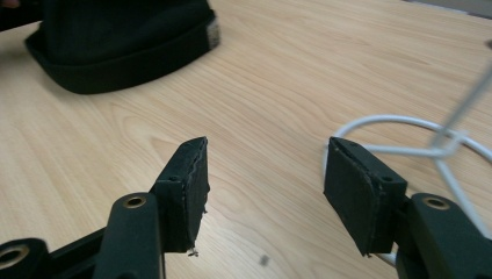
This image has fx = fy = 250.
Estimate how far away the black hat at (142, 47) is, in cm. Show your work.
Physical size ≈ 20.4 cm
Edges: (28, 47), (214, 47)
Size in pixels = 214 - 28 = 186 px
Depth = focal length * physical size / size in pixels = 250 * 20.4 / 186 = 27.4 cm
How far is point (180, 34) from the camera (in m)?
0.279
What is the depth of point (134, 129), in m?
0.222
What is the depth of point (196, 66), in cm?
29.2
